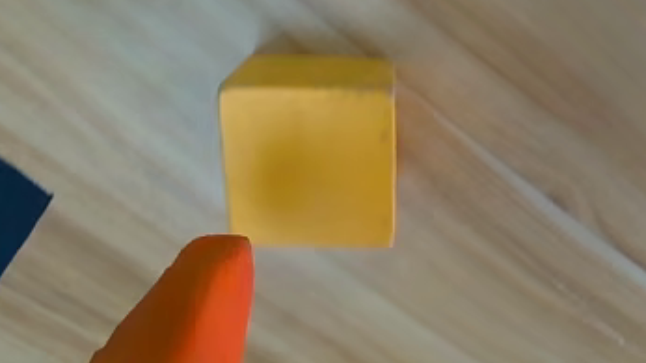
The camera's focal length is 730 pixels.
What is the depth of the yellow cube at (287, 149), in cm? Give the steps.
True span ≈ 3.9 cm
Edge pixels: (222, 149), (395, 149)
Apparent span = 395 - 222 = 173 px
Depth = focal length × true span / apparent span = 730 × 3.9 / 173 = 16.5 cm
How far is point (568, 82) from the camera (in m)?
0.203
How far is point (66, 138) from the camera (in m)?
0.202
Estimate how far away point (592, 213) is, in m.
0.218
